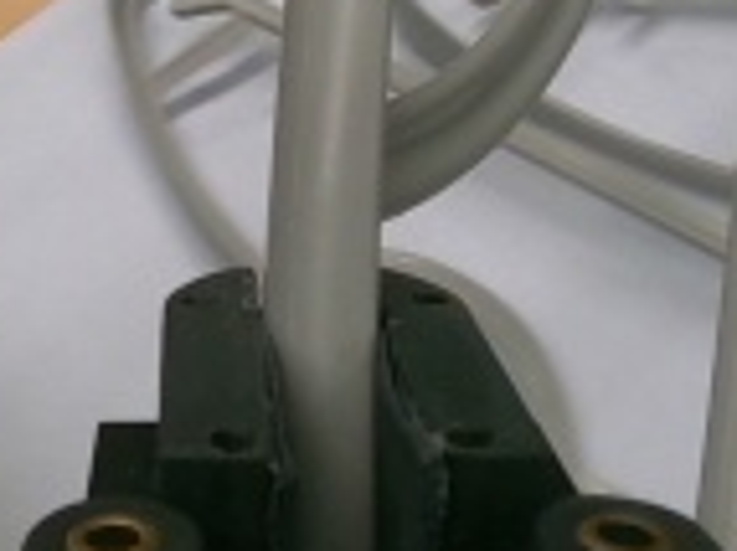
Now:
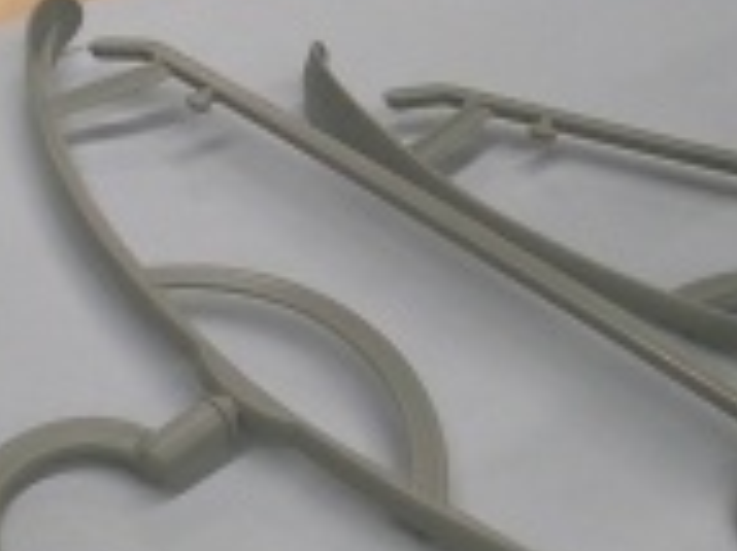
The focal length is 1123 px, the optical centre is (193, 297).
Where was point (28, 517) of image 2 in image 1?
hidden
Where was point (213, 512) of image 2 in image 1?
hidden
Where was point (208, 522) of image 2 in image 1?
hidden
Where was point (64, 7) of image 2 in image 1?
out of view
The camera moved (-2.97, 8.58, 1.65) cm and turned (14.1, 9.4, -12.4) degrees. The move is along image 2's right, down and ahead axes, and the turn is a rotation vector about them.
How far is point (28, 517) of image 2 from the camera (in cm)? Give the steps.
In image 1: hidden, so can't triangulate
Depth ~ 28.7 cm
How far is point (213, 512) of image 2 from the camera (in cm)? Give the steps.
In image 1: hidden, so can't triangulate
Depth ~ 28.9 cm
